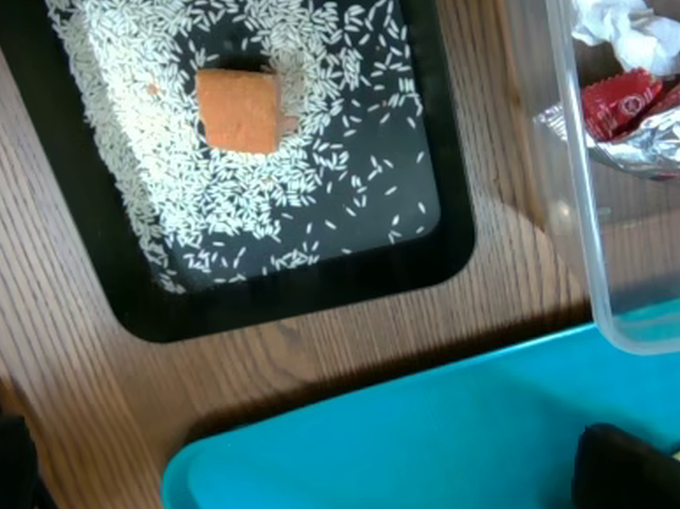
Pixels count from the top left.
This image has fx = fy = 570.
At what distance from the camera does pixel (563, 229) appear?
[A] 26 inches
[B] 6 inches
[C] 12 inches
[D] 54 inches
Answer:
C
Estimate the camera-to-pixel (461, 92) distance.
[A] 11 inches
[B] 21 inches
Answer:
A
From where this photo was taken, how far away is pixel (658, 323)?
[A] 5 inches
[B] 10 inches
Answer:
B
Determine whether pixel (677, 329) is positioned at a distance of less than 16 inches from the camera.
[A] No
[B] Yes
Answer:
B
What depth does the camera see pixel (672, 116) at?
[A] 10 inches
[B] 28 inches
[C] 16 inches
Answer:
A
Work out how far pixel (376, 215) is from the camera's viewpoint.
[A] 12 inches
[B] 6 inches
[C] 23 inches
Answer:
A
